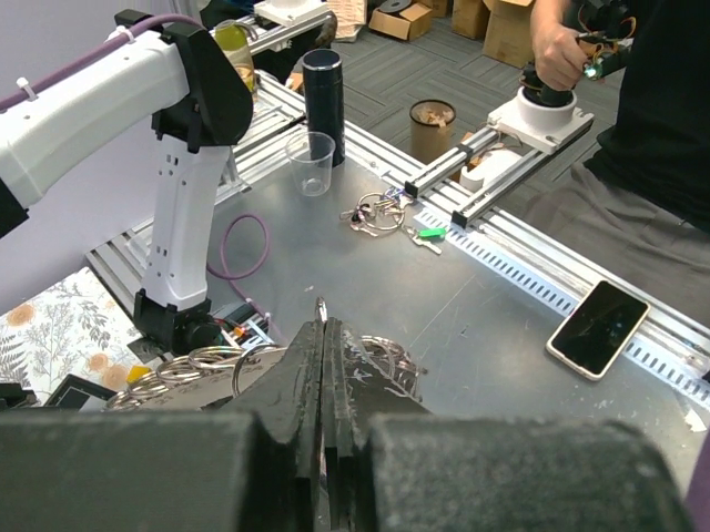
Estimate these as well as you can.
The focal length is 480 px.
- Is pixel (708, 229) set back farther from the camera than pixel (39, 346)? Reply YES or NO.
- YES.
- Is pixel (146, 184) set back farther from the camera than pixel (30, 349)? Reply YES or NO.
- YES.
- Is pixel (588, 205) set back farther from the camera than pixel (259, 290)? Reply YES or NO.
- YES.
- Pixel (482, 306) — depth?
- Around 731 mm.
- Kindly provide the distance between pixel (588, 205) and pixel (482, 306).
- Around 418 mm.
